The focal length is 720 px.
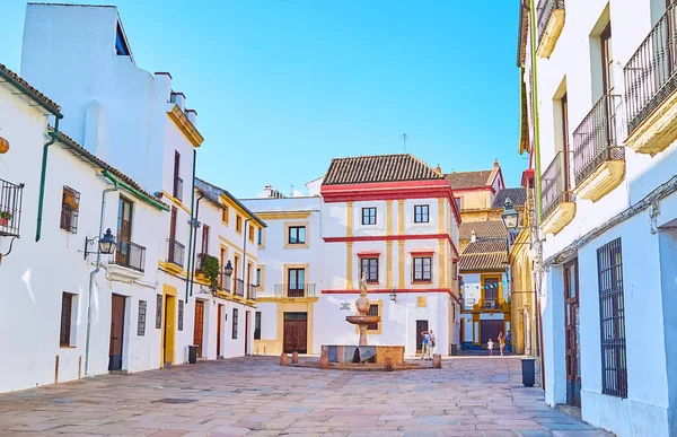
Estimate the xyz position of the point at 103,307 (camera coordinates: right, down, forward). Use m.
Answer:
(-5.72, 2.17, 17.42)

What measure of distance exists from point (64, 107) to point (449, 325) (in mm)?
22455

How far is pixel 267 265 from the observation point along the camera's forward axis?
127 ft

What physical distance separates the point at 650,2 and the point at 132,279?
15.3m

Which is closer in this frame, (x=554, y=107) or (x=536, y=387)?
(x=554, y=107)

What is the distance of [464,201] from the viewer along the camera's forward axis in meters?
64.3

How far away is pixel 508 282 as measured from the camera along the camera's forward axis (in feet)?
165

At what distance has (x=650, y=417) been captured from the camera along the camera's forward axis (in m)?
6.77

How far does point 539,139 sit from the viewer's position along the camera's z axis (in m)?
12.8

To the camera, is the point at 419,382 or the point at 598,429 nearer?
the point at 598,429

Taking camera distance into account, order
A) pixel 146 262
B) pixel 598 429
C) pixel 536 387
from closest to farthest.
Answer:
pixel 598 429 < pixel 536 387 < pixel 146 262

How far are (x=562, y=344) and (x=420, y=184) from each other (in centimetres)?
2604

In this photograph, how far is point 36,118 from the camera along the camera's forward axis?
13883mm

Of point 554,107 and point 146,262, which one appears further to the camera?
point 146,262

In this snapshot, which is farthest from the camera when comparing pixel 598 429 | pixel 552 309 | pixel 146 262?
pixel 146 262

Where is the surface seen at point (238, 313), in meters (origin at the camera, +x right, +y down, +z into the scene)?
(-4.47, 4.24, 32.03)

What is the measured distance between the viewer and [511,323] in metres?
45.5

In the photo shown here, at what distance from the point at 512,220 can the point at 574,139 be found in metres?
5.77

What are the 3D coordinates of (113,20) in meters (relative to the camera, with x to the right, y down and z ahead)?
(-6.77, -5.94, 21.55)

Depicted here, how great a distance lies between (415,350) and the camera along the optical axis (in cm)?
3562

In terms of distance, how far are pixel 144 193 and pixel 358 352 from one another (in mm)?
8953

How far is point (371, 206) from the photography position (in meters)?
37.9

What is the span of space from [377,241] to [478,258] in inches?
738
